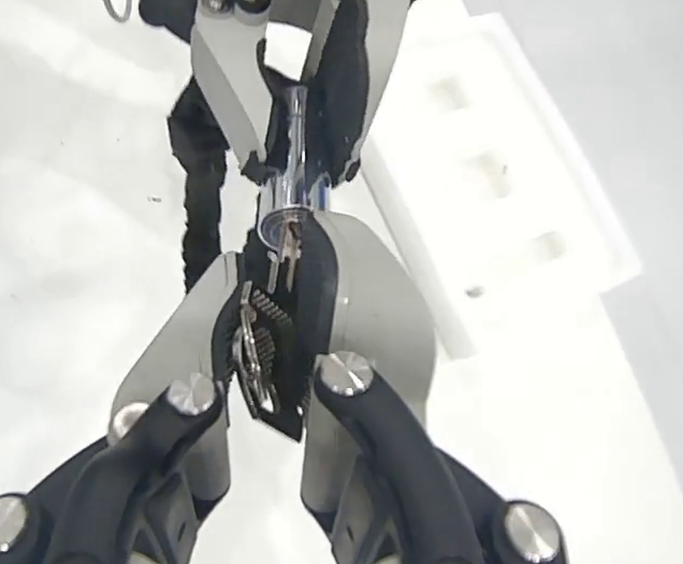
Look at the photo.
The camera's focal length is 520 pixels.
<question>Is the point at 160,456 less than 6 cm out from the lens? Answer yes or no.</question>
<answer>No</answer>
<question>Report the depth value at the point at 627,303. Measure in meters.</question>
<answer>1.334 m</answer>
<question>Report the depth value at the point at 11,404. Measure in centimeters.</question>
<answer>37.6 cm</answer>
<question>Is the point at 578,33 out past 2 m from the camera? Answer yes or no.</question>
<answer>No</answer>
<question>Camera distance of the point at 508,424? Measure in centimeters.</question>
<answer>48.4 cm</answer>
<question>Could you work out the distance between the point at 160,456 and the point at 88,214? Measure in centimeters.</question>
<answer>40.5 cm</answer>
